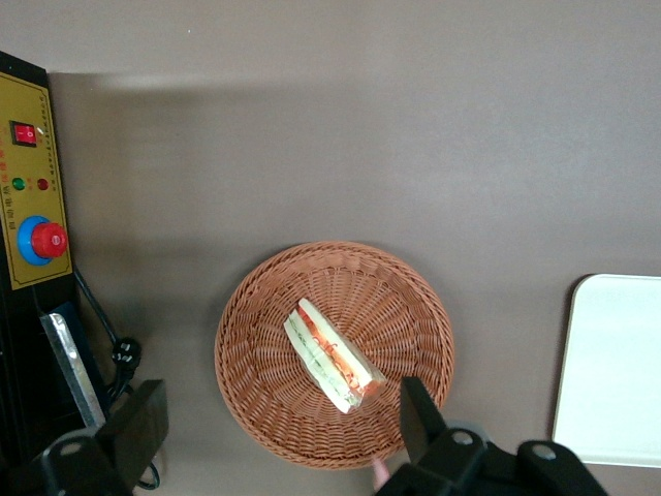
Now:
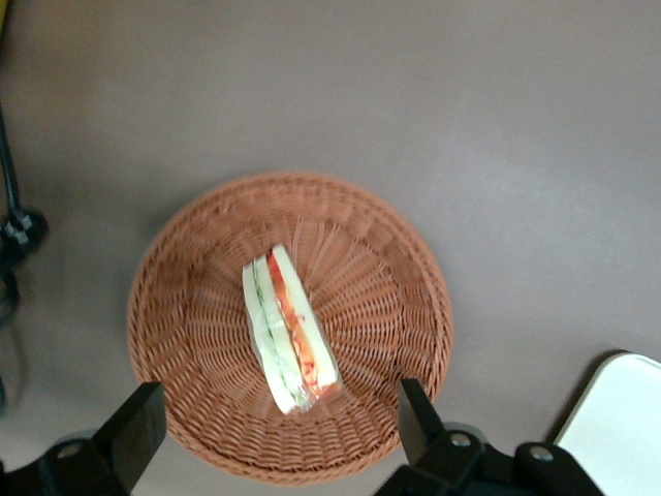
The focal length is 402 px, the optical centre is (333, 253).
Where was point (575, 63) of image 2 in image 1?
[461, 85]
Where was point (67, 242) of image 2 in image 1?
[157, 350]
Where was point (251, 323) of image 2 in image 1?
[303, 360]
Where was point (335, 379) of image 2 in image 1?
[371, 379]
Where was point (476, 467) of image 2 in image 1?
on the gripper
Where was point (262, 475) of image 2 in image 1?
[353, 462]
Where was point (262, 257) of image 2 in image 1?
[294, 311]
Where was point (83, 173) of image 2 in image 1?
[150, 299]
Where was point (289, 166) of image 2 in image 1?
[287, 239]
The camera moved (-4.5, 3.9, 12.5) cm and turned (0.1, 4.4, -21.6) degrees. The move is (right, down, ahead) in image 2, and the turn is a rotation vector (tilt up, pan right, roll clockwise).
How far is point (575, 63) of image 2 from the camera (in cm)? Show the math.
In image 1: (461, 85)
Lens distortion: small
Without the rotation = (461, 85) rotated by (-0.1, -4.4, 21.6) degrees = (479, 142)
Disparity in x = 479 − 575 = -96 px
Pixels from centre = 479 − 333 = 146 px
Depth = (focal length × move right − pixels from centre × move ahead) ÷ disparity = (402 × (-4.5) − 146 × 12.5) ÷ (-96) = (-1809 − 1825) ÷ (-96) = -3634 ÷ (-96) = 37.9 cm
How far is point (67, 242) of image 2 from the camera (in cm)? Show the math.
In image 1: (157, 350)
Lens distortion: small
Without the rotation = (157, 350) rotated by (-0.1, -4.4, 21.6) degrees = (95, 274)
Disparity in y = 274 − 242 = 32 px
Pixels from centre = 274 − 253 = 21 px
Depth = (focal length × move down − pixels from centre × move ahead) ÷ disparity = (402 × 3.9 − 21 × 12.5) ÷ 32 = (1567.8 − 262.5) ÷ 32 = 1305.3 ÷ 32 = 40.8 cm
